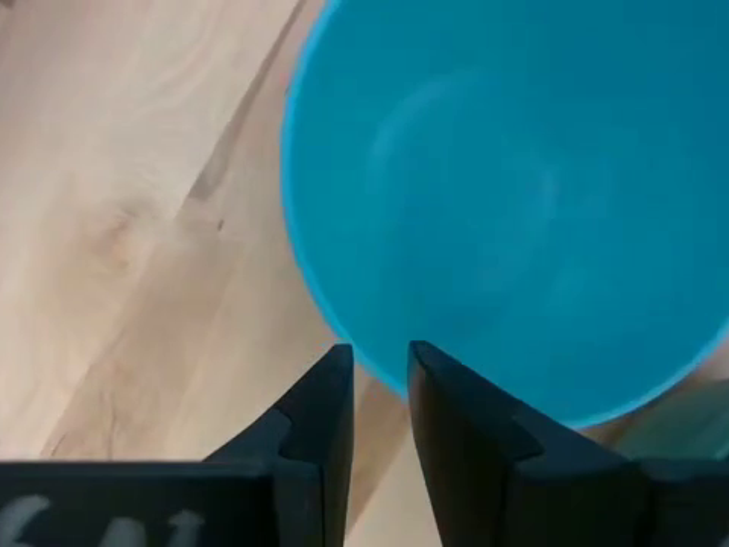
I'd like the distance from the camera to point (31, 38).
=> 17.5 cm
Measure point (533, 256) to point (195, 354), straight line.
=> 14.6 cm
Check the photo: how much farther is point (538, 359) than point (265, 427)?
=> 11.3 cm
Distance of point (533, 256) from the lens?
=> 20.9 cm
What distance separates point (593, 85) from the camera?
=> 18.6 cm
